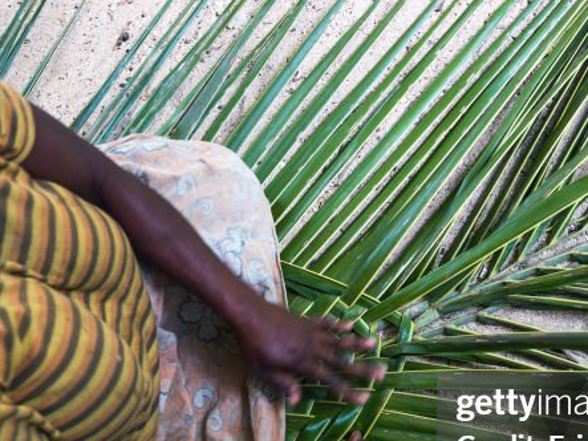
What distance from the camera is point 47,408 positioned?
74 cm

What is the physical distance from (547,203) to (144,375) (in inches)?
17.3

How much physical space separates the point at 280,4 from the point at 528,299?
928 millimetres

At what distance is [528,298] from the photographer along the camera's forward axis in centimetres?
104

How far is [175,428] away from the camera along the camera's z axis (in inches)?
39.4

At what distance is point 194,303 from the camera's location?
1053 millimetres

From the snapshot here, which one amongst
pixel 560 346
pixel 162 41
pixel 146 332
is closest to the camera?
pixel 560 346

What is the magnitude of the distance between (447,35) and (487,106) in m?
0.13

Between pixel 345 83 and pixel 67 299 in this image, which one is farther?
pixel 345 83

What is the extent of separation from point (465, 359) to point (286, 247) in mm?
267

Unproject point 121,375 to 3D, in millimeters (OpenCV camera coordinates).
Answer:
(-154, 138, 788)

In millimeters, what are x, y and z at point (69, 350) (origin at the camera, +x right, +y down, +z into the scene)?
(-189, 109, 744)

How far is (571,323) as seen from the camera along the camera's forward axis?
1.24 meters

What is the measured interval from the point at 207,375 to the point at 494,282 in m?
0.36

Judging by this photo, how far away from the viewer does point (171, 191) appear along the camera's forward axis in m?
1.06

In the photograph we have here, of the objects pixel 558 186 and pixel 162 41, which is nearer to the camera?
pixel 558 186

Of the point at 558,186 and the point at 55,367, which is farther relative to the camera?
the point at 558,186

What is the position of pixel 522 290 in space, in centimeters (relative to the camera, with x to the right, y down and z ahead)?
(26, 8, 102)

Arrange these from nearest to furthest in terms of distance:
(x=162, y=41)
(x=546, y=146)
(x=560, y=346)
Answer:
1. (x=560, y=346)
2. (x=546, y=146)
3. (x=162, y=41)

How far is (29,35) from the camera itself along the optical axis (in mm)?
1838

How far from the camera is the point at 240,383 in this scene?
1.00m

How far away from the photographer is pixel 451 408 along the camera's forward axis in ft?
3.12

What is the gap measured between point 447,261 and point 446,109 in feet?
0.76
